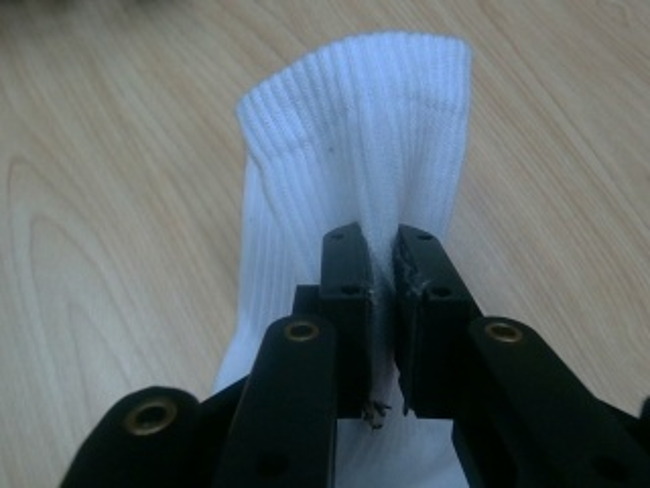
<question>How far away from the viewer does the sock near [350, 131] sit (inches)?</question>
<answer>5.0</answer>
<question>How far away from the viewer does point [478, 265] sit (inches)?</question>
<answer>6.6</answer>
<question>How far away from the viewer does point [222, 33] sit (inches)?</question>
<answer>8.0</answer>
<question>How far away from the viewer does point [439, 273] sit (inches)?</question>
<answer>3.3</answer>
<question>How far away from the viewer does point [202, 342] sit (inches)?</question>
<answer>6.0</answer>
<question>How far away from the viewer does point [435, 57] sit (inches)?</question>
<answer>5.4</answer>
